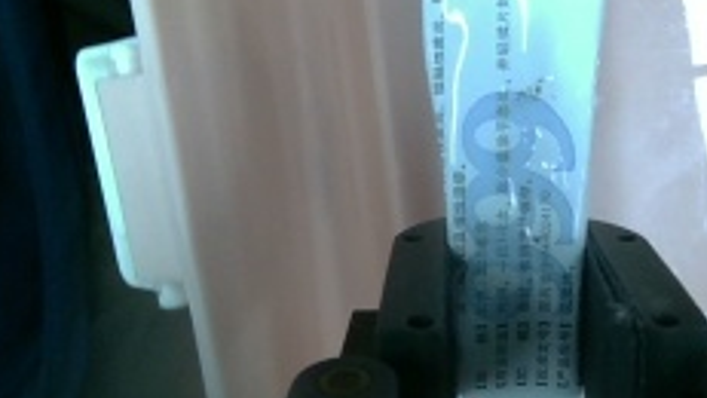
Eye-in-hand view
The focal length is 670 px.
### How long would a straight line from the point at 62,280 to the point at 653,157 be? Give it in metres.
around 0.255 m

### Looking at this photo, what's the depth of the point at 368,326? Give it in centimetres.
around 8.9 cm

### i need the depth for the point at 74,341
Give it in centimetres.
around 32.6 cm

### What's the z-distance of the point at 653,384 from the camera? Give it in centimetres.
around 7.1 cm

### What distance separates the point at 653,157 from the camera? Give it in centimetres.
around 20.0 cm

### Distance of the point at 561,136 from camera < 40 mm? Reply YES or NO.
NO

